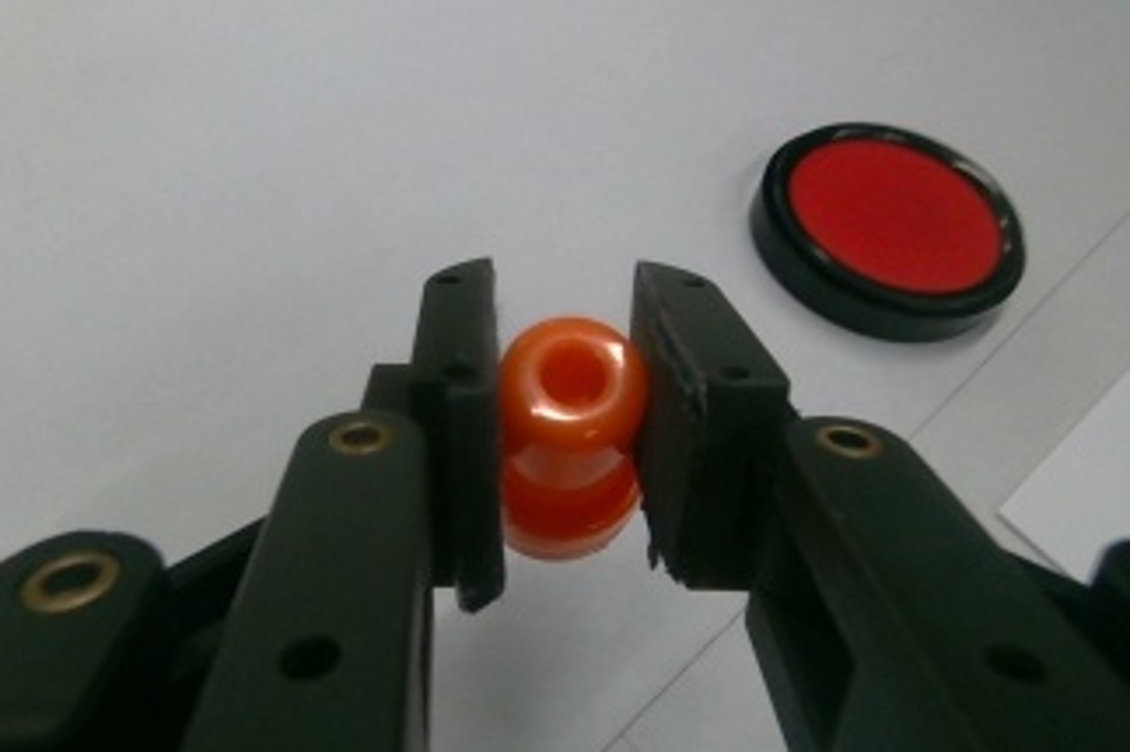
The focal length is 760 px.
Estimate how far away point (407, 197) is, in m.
0.199
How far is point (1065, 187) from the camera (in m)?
0.225
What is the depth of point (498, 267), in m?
0.190
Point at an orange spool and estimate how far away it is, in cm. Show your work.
Position in the image: (575, 389)
Endpoints: (573, 320), (573, 557)
Size in pixels = 557 - 320 = 237 px
Physical size ≈ 3.4 cm
Depth = focal length × physical size / size in pixels = 760 × 3.4 / 237 = 10.9 cm
